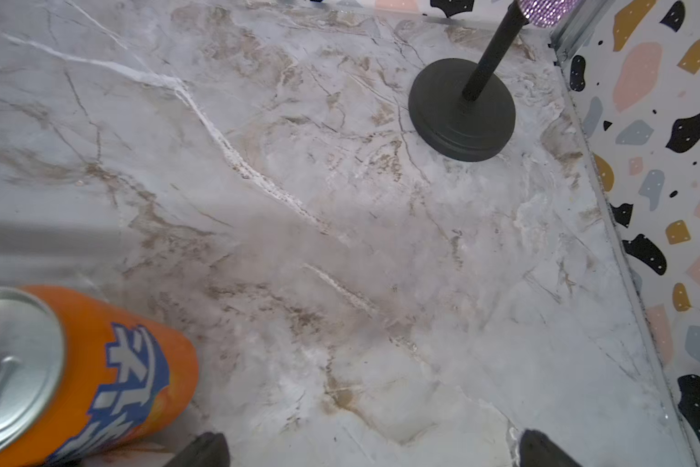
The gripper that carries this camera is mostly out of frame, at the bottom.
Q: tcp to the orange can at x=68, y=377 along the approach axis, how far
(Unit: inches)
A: about 0.6 inches
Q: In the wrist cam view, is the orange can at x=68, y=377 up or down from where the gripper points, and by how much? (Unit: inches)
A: up 0.4 inches
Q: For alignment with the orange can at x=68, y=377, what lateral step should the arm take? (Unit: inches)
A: left 4.1 inches
